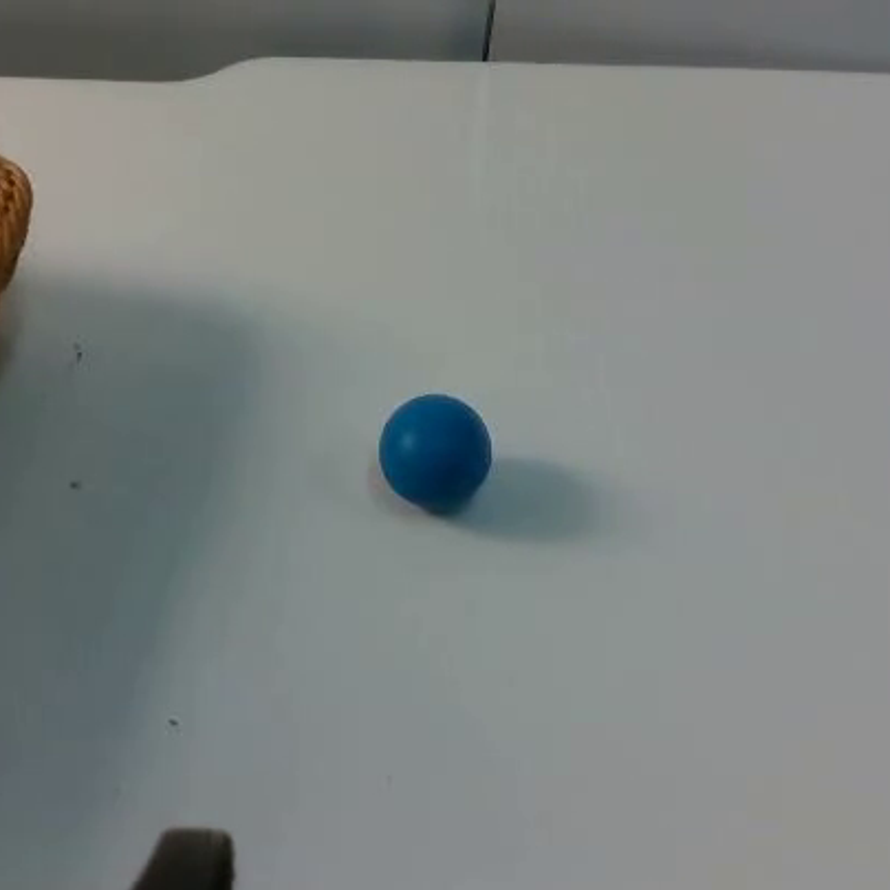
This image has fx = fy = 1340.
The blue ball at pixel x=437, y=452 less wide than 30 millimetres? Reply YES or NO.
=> NO.
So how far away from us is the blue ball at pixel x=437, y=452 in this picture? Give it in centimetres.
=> 48.2
